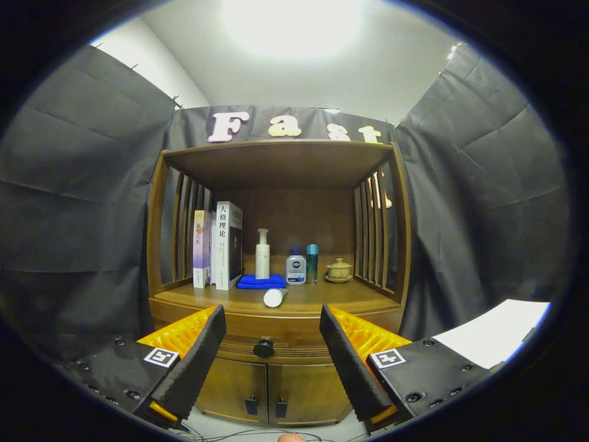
[request] How much distance separates the camera from the white cylindrical tube at column 275, row 297? Roughly is fine. Answer in a sentence.
[reply] The camera depth at the white cylindrical tube at column 275, row 297 is 36 cm.
[request] Report the depth value at the surface at column 151, row 218. Roughly is fine. Answer in a sentence.
[reply] The surface at column 151, row 218 has a depth from the camera of 37 cm.
[request] Judging from the image, how far is the round dark drawer knob at column 264, row 348 from the wooden countertop at column 336, row 297? Roughly is fine. Answer in a sentence.
[reply] Measured point to point, the round dark drawer knob at column 264, row 348 and the wooden countertop at column 336, row 297 are 22 cm apart.
[request] Tell me how far into the scene the wooden countertop at column 336, row 297 sits, measured from the camera. Roughly is fine. Answer in a sentence.
[reply] The wooden countertop at column 336, row 297 lies at roughly 44 cm from the camera.
[request] Distance of the round dark drawer knob at column 264, row 348 from the lens? Roughly is fine. Answer in a sentence.
[reply] The distance between the camera and the round dark drawer knob at column 264, row 348 comes out to 29 cm.
[request] Given the surface at column 122, row 236 and the surface at column 245, row 134, return the one closer to the camera. Answer in a sentence.
[reply] Of the surface at column 122, row 236 and the surface at column 245, row 134, the one in front from the camera's view is the surface at column 122, row 236.
